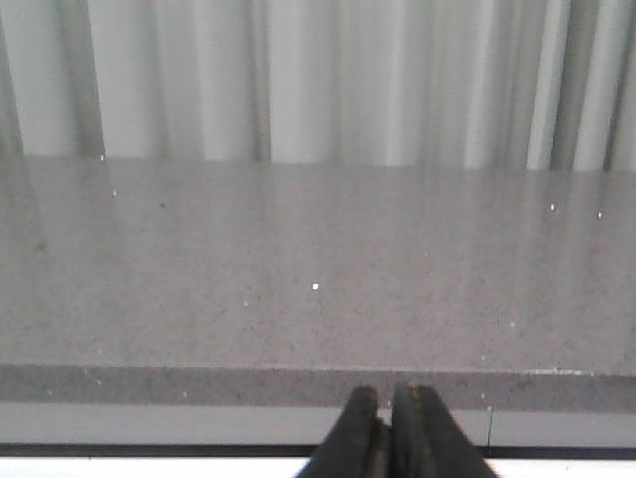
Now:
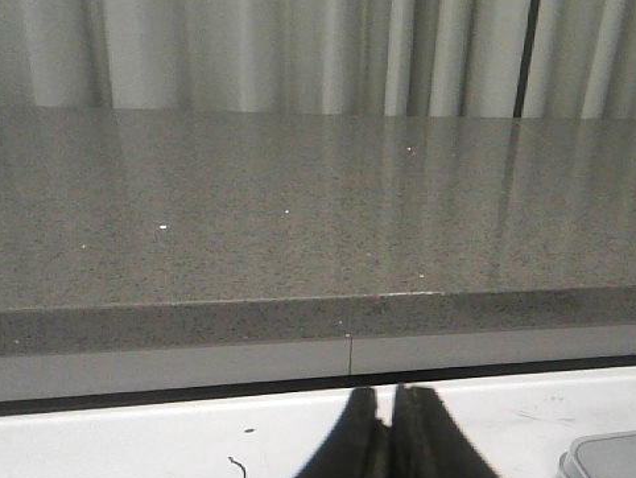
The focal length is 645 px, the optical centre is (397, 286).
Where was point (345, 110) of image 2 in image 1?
[487, 163]
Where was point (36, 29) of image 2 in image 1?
[210, 92]
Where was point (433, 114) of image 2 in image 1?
[578, 168]
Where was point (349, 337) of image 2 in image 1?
[490, 409]
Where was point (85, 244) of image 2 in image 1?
[246, 302]
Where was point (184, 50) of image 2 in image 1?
[337, 108]
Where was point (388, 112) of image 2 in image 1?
[531, 166]
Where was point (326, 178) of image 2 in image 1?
[468, 238]
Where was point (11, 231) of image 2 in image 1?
[184, 286]
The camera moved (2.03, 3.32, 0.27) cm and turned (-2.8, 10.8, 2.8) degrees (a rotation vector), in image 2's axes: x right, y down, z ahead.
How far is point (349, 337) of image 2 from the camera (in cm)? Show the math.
Same point in image 1: (490, 409)
Lens distortion: small
With the camera's turn undone = (490, 409) rotated by (2.8, -10.8, -2.8) degrees = (373, 374)
Disparity in y = 374 - 337 = 37 px
Pixels from centre = 374 - 286 = 88 px
Depth = (focal length * move down - pixels from centre * move ahead) / disparity = (645 * 3.32 - 88 * 0.27) / 37 = (2141.4 - 23.76) / 37 = 2117.64 / 37 = 57.2 cm
